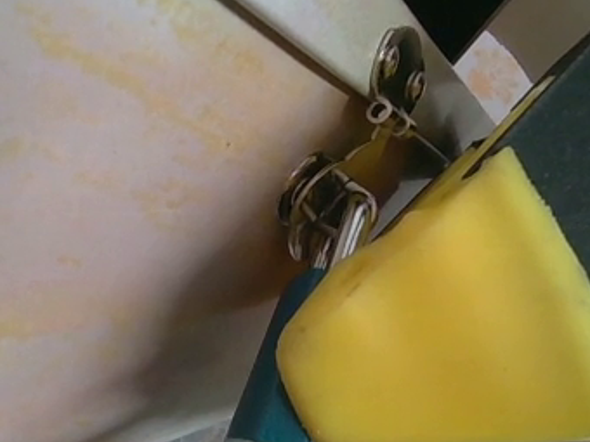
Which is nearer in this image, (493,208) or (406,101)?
(493,208)

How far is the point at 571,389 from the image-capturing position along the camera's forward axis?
0.079 metres

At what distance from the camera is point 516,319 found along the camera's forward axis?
80mm

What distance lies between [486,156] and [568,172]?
1.0 centimetres

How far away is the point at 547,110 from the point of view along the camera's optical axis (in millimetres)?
91

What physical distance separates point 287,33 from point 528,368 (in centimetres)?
4.7

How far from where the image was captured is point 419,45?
10.2 cm

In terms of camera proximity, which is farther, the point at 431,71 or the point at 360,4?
the point at 431,71

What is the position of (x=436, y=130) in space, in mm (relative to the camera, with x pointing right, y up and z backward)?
(23, 14, -117)

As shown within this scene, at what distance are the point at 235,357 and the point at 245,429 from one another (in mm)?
31

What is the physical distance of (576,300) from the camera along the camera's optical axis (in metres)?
0.081

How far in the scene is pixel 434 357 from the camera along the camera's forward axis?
81 millimetres

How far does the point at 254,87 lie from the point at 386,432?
44mm

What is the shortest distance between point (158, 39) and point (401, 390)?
4.8 centimetres

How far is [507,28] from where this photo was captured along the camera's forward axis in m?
0.156

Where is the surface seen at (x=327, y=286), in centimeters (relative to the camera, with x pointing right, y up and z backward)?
(0.4, -0.8, -8.5)

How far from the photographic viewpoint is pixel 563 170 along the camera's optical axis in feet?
0.289

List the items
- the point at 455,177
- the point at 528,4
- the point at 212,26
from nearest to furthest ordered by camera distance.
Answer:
the point at 212,26 < the point at 455,177 < the point at 528,4

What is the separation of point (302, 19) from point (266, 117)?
12mm

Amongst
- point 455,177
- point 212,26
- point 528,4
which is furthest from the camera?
point 528,4

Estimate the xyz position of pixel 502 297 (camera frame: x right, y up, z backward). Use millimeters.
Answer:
(24, -9, -81)

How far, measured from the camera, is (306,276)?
94 mm

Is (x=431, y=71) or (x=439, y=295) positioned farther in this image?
(x=431, y=71)
